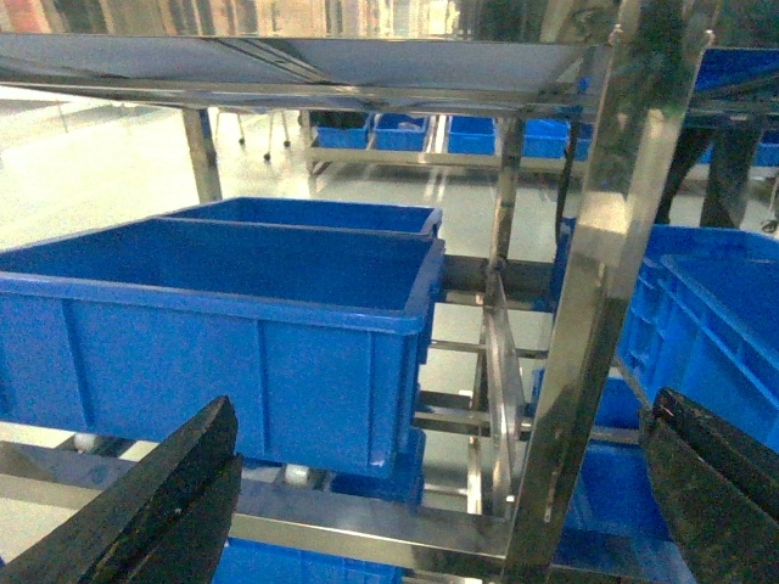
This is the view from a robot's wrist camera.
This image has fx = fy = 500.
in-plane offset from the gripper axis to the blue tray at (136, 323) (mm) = 239 left, 167 down
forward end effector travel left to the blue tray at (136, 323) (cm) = 29.3
